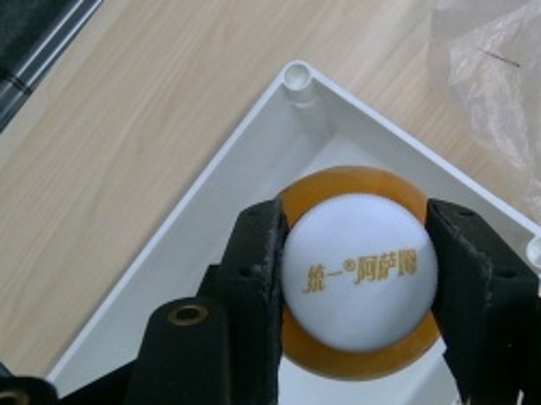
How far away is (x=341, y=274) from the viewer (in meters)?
0.089

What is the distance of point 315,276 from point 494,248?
3.3 centimetres

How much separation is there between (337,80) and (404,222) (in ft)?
0.945

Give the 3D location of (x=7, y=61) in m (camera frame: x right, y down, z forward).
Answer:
(-0.666, -0.360, 1.260)

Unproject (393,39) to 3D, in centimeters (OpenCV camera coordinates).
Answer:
(9.5, -12.5, 35.3)

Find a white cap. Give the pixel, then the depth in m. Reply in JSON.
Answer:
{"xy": [354, 274], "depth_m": 0.089}

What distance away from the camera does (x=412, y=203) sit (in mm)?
113

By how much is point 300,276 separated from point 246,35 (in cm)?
32.9

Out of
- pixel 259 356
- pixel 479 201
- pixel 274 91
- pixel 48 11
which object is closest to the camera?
pixel 259 356

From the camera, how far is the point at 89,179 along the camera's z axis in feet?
1.316

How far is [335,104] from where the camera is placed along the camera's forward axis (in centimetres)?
29.6

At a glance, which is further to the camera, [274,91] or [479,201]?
[274,91]

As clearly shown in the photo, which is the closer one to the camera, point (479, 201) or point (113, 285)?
point (479, 201)

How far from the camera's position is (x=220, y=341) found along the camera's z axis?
6.5 cm

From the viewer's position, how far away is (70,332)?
39.0cm

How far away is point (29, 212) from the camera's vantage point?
0.412m

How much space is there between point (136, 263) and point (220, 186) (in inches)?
2.76

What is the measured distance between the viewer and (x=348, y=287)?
0.088 meters
